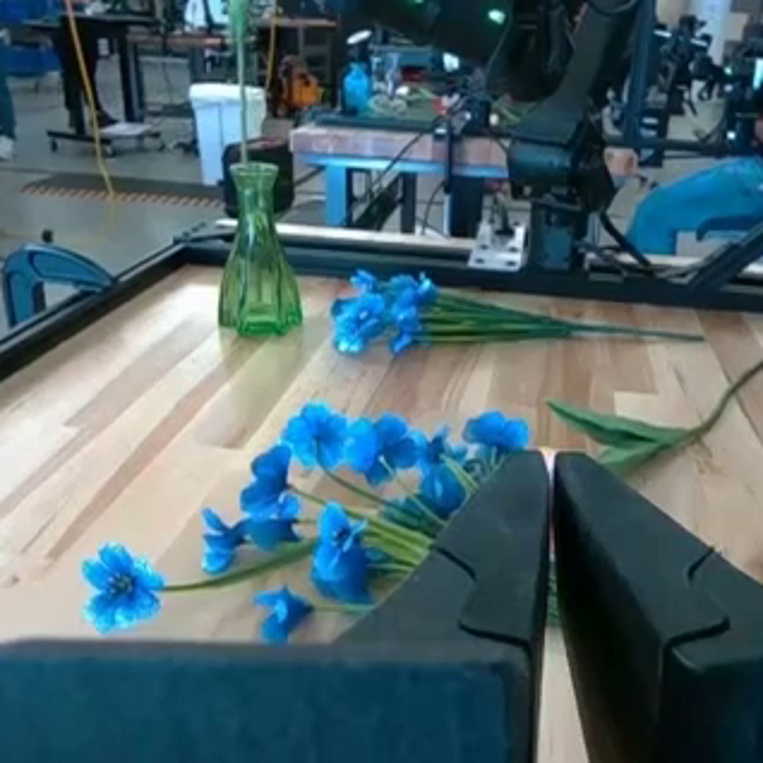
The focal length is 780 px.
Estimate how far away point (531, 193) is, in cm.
72.2
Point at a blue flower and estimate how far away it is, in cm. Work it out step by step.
Pixel: (125, 603)
Opposite edges: (119, 546), (127, 625)
Size in the image = sqrt((127 - 119)^2 + (625 - 546)^2) = 79 px
True size ≈ 3.0 cm
Depth = focal length * true size / size in the image = 780 * 3.0 / 79 = 29.6 cm
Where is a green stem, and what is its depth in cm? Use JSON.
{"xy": [296, 550], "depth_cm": 36.3}
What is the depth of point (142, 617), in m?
0.294
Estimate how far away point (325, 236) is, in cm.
83.6
